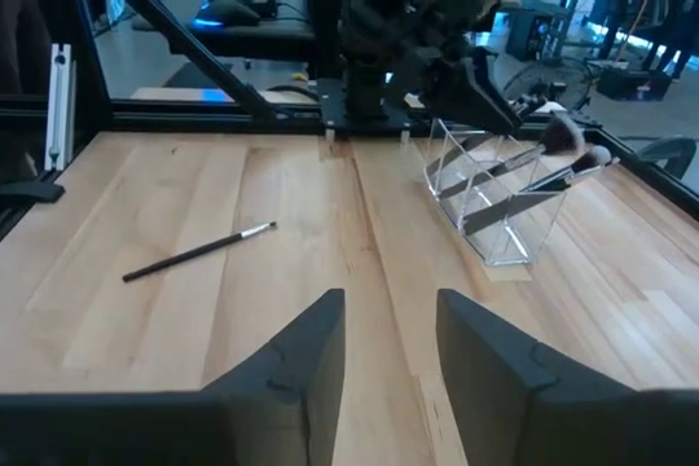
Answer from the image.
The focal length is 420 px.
Question: Along the approach vector, what's the offset from the TCP to the dark stick at x=231, y=240? Give it in m. Roughly is fine. Just the number.
Answer: 0.26

Question: Quick one: is the holder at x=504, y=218 leftward of the tool tip? Yes or no?
Answer: no

Question: How far does the hand need to go straight ahead to be even with the holder? Give it in m. Roughly is fine. Just the number.
Answer: 0.26

Question: Which way should I jog the tool to line it up with the dark stick at x=231, y=240, left or right?
Answer: left

